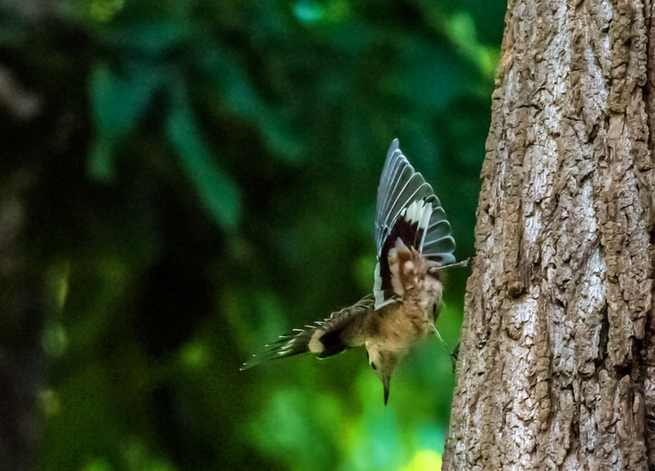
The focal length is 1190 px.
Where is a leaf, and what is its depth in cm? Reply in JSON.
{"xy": [203, 165], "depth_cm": 86.9}
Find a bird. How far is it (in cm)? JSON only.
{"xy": [392, 280], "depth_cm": 72.1}
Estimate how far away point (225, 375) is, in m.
0.914
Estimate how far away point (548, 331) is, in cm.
59.8
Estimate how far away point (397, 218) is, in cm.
73.0
